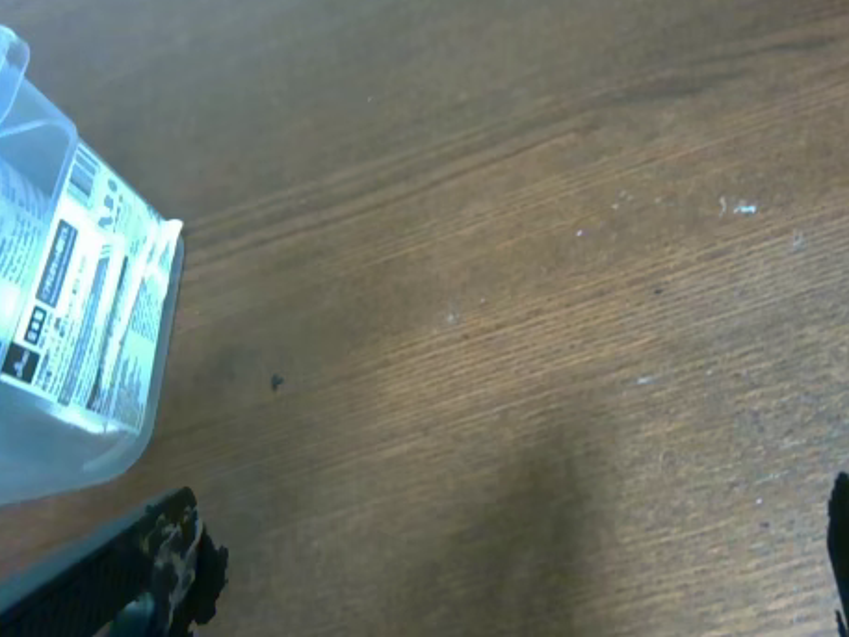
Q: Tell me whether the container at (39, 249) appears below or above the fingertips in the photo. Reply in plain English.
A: The container at (39, 249) appears above the fingertips in the photo.
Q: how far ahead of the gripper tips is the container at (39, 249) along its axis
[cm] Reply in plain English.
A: The gripper's remaining advance to be level with the container at (39, 249) is 9.7 centimeters.
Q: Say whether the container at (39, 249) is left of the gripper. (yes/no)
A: Yes.
